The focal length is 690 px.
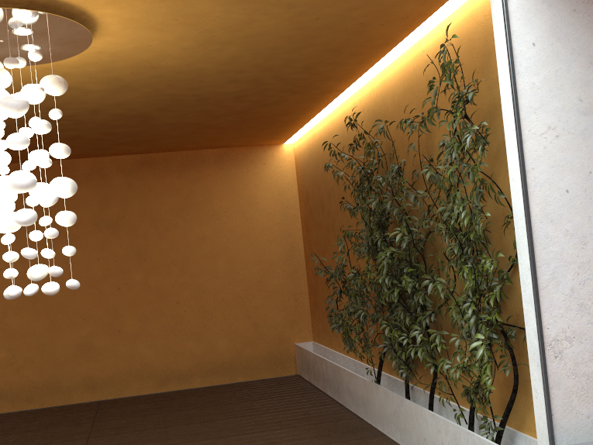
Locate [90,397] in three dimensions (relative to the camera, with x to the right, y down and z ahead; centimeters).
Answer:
(-254, 215, 827)

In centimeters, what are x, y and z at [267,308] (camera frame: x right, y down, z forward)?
(-38, 111, 883)

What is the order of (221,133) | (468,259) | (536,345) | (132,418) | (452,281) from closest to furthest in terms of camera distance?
(536,345)
(468,259)
(452,281)
(132,418)
(221,133)

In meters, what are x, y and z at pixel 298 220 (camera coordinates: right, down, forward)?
(0.03, -0.02, 8.99)

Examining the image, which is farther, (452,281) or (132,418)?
(132,418)

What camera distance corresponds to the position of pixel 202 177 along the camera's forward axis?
28.7 feet

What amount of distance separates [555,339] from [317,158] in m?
4.86

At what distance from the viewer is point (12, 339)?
811 centimetres

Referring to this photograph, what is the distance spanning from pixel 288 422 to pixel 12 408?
379cm

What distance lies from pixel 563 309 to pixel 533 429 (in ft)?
3.08

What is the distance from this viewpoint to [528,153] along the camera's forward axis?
3395mm

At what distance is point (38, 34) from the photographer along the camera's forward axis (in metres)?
3.78

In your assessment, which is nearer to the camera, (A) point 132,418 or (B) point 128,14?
(B) point 128,14

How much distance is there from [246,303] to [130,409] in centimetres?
203

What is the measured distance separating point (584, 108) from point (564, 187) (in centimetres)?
41

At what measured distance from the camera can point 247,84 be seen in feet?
18.8

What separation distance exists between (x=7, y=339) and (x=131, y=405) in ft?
5.86

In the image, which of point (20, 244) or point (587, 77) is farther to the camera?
point (20, 244)

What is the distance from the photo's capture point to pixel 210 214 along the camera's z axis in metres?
8.74

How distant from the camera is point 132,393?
8.39 m

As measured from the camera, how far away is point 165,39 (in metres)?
4.34

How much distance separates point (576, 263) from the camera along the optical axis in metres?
3.42

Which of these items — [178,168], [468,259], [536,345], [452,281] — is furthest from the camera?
[178,168]
